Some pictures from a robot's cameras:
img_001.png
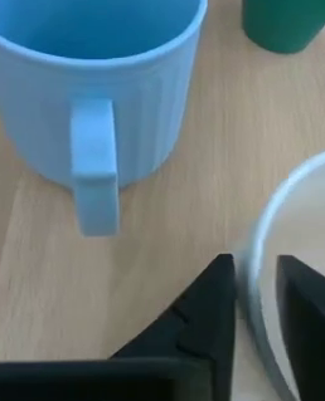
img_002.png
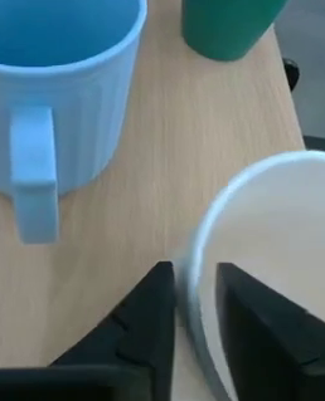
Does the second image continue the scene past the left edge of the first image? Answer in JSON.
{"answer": "no"}

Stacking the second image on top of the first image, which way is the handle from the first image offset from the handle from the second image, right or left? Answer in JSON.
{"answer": "right"}

